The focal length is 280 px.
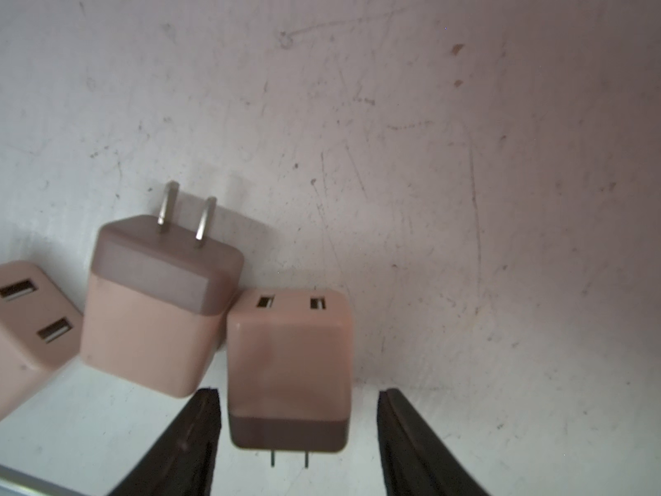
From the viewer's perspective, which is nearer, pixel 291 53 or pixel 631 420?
pixel 291 53

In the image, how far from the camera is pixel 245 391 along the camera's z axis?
83mm

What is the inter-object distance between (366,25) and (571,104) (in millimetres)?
72

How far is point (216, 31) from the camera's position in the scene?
86 mm

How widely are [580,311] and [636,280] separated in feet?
0.070

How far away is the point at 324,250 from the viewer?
104mm

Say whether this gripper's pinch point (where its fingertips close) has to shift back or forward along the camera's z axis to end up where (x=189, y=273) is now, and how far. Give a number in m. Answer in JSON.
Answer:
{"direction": "back", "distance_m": 0.019}

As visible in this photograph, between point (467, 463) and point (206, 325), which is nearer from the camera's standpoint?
point (206, 325)

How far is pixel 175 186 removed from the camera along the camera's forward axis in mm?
93

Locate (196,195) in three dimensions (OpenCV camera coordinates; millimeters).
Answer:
(-48, -17, 96)

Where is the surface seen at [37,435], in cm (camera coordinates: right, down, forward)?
(-13.0, 7.8, 11.2)

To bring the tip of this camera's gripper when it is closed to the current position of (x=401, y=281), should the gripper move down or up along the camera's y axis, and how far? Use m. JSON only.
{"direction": "up", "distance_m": 0.039}

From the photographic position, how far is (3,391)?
81mm

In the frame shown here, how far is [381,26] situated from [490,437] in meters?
0.156

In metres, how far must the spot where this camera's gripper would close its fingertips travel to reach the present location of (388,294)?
0.047

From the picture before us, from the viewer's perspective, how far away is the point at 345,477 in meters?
0.128

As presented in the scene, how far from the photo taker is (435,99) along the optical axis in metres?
0.096

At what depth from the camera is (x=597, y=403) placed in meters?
0.125

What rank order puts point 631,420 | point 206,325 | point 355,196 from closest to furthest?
point 206,325 < point 355,196 < point 631,420

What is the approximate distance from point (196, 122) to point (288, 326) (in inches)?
2.78

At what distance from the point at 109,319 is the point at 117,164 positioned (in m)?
0.051

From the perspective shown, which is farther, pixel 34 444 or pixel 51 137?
pixel 34 444

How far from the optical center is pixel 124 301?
0.248 ft

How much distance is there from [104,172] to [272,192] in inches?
2.38

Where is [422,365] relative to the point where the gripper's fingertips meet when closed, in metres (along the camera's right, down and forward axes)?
(0.045, -0.006, 0.022)

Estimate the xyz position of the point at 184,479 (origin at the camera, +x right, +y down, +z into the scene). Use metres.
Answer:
(-0.034, 0.050, 0.062)

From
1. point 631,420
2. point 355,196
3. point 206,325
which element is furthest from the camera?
point 631,420
